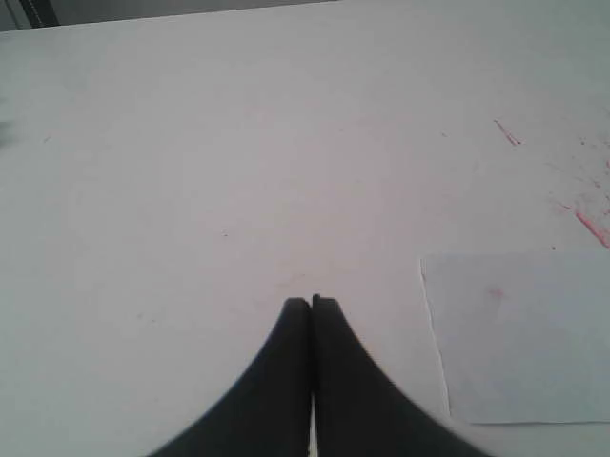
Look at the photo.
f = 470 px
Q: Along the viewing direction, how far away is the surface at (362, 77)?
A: About 19.7 in
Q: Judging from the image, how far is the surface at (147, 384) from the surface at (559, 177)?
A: About 12.3 in
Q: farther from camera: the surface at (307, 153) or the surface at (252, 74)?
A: The surface at (252, 74)
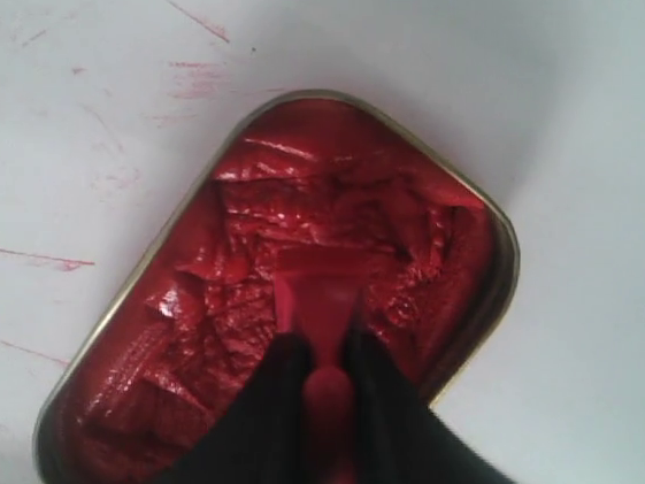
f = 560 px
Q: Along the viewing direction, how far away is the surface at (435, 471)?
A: About 2.8 in
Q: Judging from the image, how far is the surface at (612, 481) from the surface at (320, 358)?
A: About 5.5 in
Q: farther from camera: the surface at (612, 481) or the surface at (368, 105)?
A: The surface at (612, 481)
